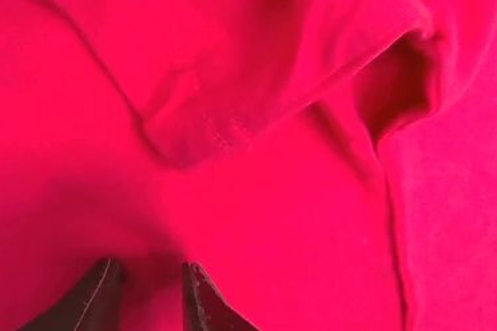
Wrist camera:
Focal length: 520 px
side shift to align with the cloth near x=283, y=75 = right by 0.038 metres
remaining TCP advance to the cloth = 0.039 metres
